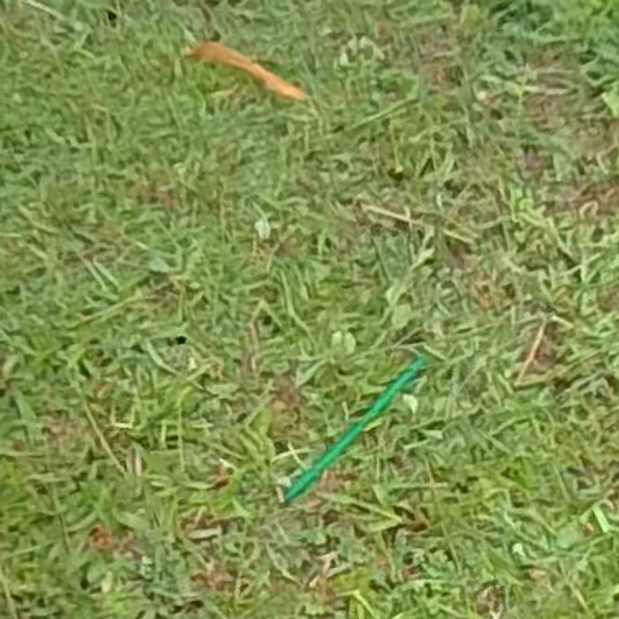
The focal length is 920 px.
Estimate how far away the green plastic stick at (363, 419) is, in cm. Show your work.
Endpoints: (425, 359), (284, 501)
Actual size ≈ 16.5 cm
Size in the image = √((425 - 284)² + (501 - 359)²) = 200 px
Depth = focal length × actual size / size in the image = 920 × 16.5 / 200 = 75.9 cm
